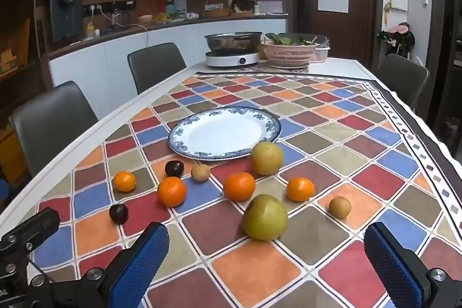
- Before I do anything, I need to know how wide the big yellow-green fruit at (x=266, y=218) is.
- Roughly 4.5 centimetres.
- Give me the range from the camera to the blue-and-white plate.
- Roughly 45.6 centimetres.
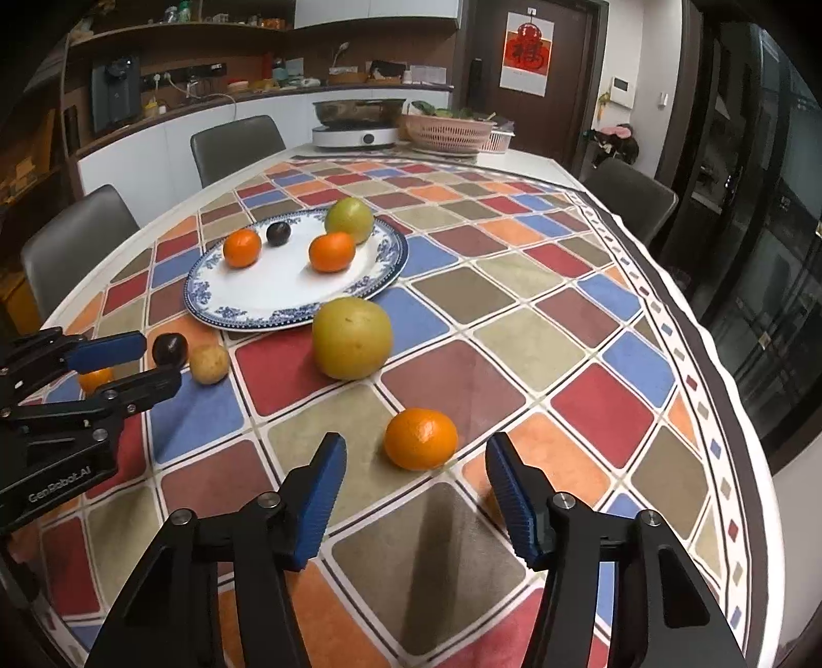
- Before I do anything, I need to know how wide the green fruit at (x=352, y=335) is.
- Roughly 4.4 centimetres.
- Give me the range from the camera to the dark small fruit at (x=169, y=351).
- Roughly 17.1 centimetres.
